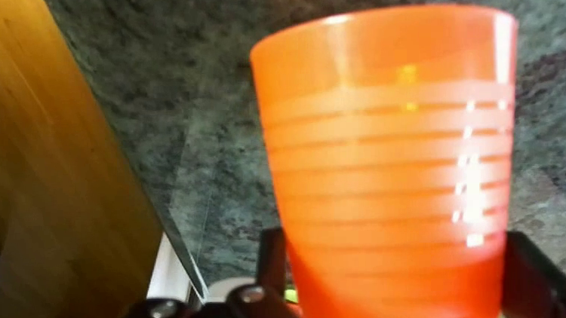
Less than 290 mm between the lens and the surface at 506,129?
Answer: Yes.
i need the depth for the surface at 75,148
Answer in mm.
Answer: 1751 mm.
If I'm looking through this camera, how far away is the surface at 330,235? Answer in mm.
Answer: 139 mm.
Can you tell if the surface at 100,172 is more than 1100 mm away from the camera?
Answer: Yes.
What's the depth of the surface at 143,289 in this frame? Answer in mm.
Answer: 2504 mm.
What's the distance to the surface at 561,0 from the camera position? Answer in mm.
Answer: 176 mm.
Where along the depth axis is the surface at 467,80, counting from the camera? Answer in mm.
Answer: 127 mm.
How far would I have to move to get from the surface at 75,148 to the surface at 467,80 in a straight line? Answer in mm.
Answer: 1764 mm.
